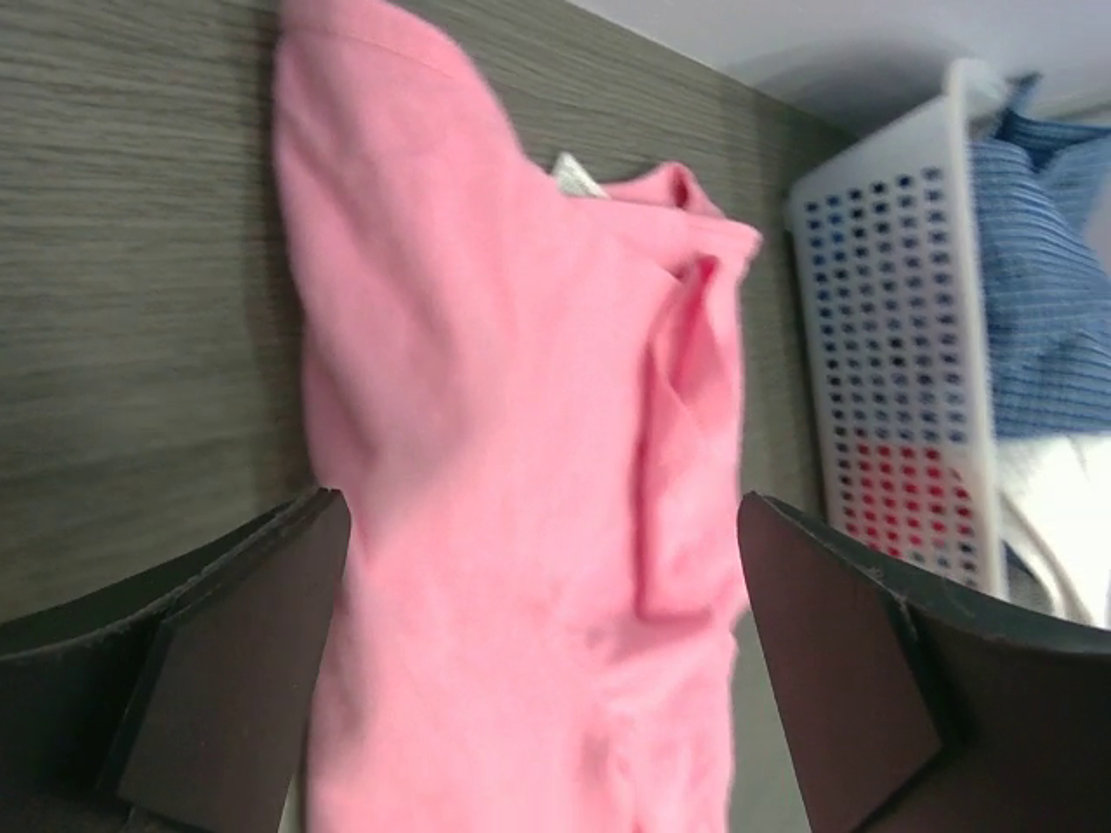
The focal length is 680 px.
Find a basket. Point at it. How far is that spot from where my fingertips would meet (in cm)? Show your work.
Where the fingertips would meet: at (541, 503), depth ≈ 14.9 cm
Basket: at (880, 221), depth ≈ 36.1 cm
Ahead = object depth - fingertip depth = 36.1 - 14.9 = 21.2 cm
Right of the fingertips ≈ 17.6 cm
Down from the fingertips ≈ -12.4 cm
Distance = √(ahead² + right² + down²) = √(21.2² + 17.6² + (-12.4)²) = 30.2 cm
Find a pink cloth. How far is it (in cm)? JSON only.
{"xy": [523, 347], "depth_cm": 21.6}
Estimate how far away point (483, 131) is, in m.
0.19
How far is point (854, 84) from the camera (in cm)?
39.4
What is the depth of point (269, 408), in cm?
17.5
